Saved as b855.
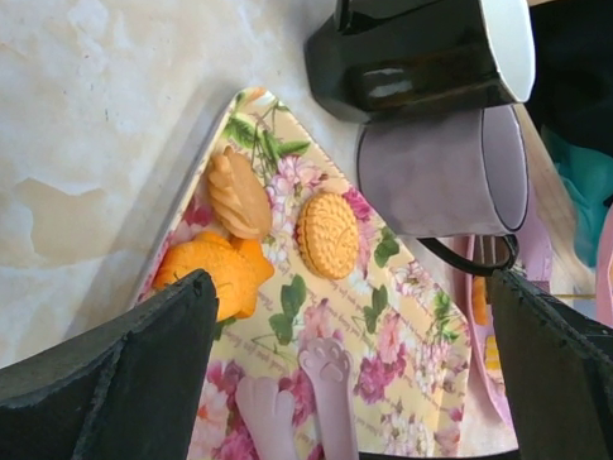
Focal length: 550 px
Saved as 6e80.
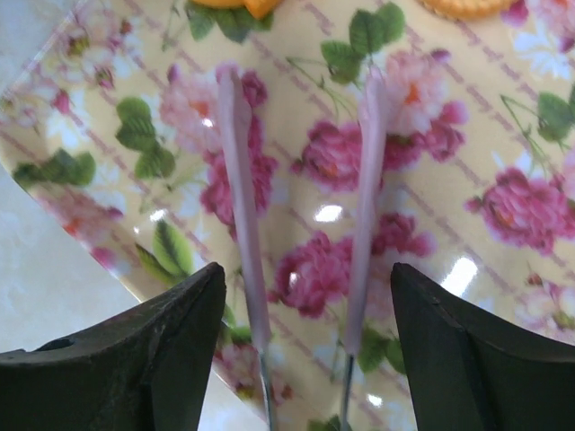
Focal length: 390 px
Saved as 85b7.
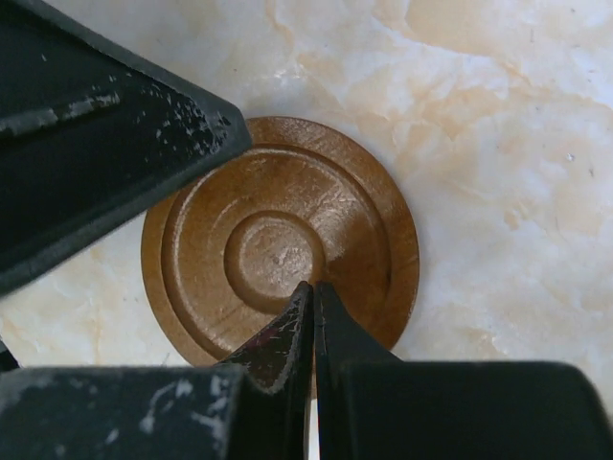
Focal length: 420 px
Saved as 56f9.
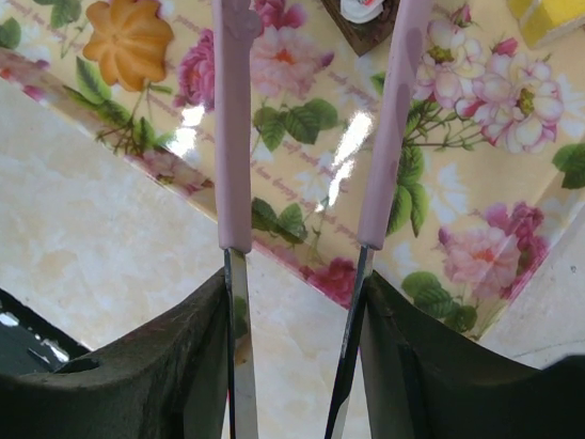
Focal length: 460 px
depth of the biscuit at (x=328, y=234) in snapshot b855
11.7 in
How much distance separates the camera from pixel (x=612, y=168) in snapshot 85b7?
5.4 in
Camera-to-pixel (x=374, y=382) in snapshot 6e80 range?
6.1 in
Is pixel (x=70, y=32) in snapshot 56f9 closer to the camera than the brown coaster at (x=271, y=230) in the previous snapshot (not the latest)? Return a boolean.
False
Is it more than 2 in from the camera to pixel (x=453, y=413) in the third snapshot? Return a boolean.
False
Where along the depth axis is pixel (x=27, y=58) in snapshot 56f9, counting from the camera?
9.1 in
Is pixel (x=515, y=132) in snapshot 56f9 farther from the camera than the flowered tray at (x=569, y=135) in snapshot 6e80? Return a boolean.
True
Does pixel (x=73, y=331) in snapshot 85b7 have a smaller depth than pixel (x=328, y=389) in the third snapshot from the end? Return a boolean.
False
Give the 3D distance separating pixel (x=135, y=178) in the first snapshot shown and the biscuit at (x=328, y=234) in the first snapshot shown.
4.4 in
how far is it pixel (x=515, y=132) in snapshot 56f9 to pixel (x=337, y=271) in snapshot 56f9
3.6 in
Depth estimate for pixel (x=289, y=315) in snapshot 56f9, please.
8.4 in
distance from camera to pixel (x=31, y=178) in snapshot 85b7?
3.1 in
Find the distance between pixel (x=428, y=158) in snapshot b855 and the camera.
12.4 in
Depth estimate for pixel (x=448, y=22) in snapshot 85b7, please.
5.7 in
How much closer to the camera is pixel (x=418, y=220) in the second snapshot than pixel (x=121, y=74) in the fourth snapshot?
2.3 in
